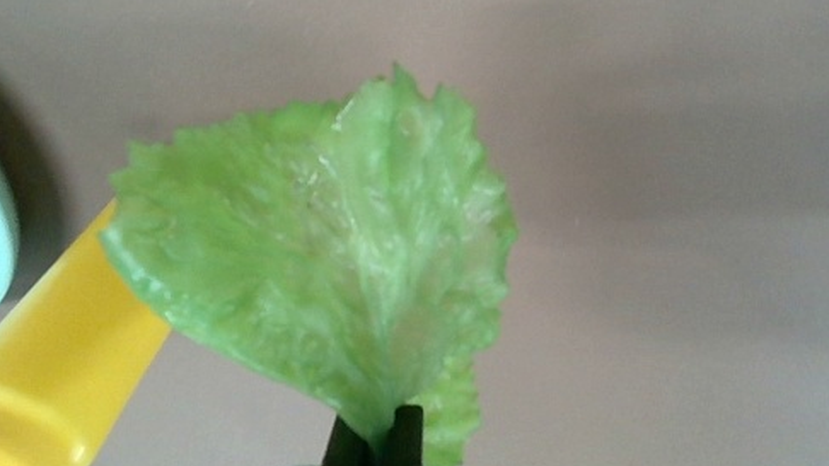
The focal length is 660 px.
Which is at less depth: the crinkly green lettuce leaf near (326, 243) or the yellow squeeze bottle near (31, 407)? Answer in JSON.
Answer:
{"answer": "crinkly green lettuce leaf"}
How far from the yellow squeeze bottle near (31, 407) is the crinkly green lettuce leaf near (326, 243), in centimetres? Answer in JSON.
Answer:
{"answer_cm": 11.0}
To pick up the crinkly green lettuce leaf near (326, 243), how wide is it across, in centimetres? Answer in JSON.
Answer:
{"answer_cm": 8.8}
